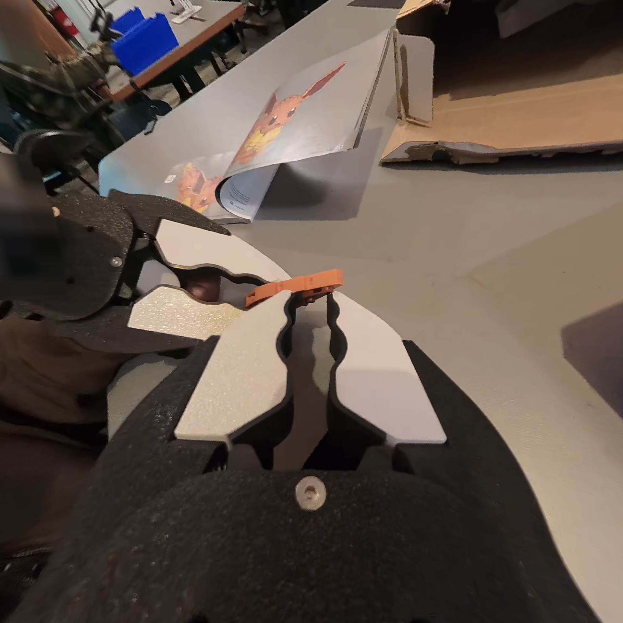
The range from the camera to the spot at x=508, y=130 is 218 millimeters.
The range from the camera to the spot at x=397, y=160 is 241 millimeters.
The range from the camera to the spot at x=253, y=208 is 280 millimeters.
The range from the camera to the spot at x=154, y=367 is 229 millimeters.
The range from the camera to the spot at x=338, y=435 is 75 millimeters.
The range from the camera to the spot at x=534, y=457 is 124 millimeters.
